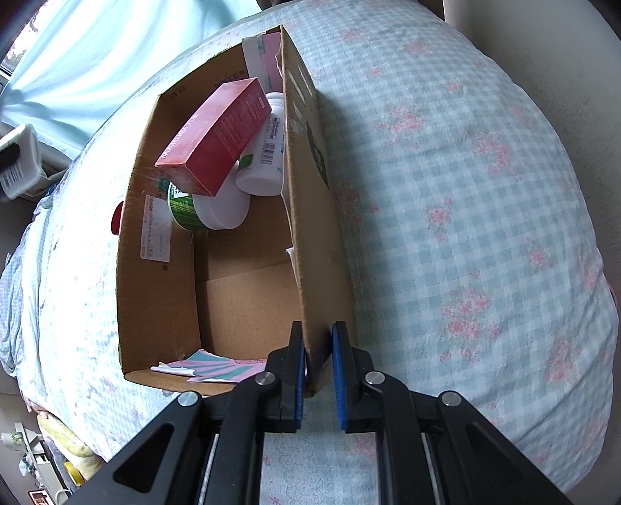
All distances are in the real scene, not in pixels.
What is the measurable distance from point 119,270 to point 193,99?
0.739 feet

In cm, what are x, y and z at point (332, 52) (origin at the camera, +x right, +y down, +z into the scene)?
(2.9, -29.0, 28.1)

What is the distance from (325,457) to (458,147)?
1.028 feet

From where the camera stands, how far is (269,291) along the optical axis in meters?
0.22

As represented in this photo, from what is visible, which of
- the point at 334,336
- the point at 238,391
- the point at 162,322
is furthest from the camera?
the point at 162,322

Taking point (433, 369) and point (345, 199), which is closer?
point (433, 369)

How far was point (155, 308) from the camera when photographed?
20.2 centimetres

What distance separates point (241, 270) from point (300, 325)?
0.14 meters

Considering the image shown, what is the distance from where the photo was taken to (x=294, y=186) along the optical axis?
128 millimetres

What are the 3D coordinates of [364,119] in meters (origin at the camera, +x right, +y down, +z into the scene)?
(0.056, -0.140, 0.236)

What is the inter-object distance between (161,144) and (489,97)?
388mm

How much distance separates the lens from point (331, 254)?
169 mm

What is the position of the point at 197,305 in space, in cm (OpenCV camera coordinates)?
(-12.0, 5.4, 24.6)

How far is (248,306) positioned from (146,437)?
0.18m

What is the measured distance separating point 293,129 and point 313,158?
1.22 inches

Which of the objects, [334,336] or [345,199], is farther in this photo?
[345,199]

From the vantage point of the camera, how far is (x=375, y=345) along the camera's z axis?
18.6cm

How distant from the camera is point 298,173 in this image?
137 millimetres

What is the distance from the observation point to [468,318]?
16.7cm

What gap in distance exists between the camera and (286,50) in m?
0.18

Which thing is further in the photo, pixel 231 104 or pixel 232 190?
pixel 232 190

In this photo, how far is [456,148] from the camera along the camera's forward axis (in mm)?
199

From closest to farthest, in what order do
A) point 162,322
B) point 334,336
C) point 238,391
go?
point 238,391
point 334,336
point 162,322
